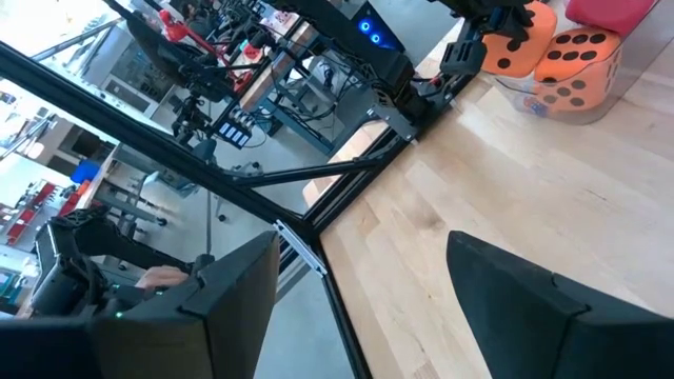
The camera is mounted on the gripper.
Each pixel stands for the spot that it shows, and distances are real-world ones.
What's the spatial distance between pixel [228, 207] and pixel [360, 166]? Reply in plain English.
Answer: roughly 298.3 cm
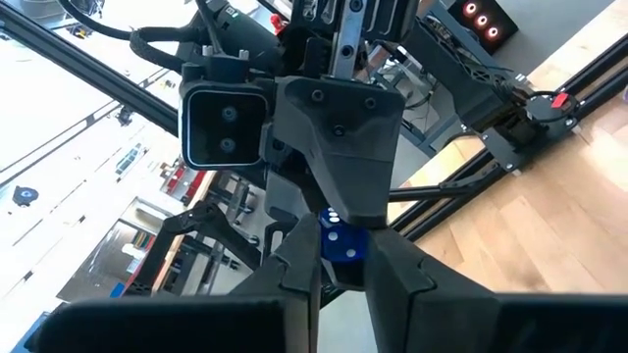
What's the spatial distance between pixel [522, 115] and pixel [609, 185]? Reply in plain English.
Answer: roughly 15.6 cm
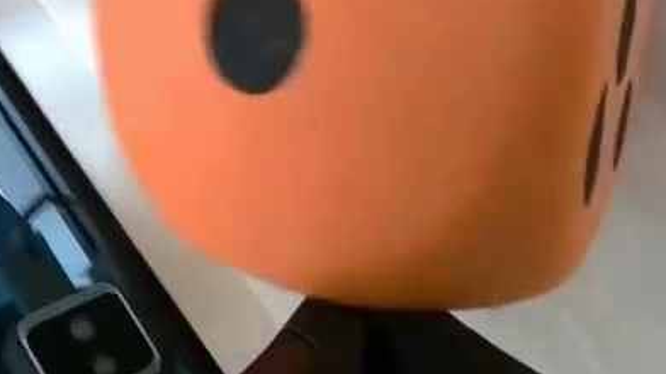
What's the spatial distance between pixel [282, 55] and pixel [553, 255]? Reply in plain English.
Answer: roughly 4.5 cm
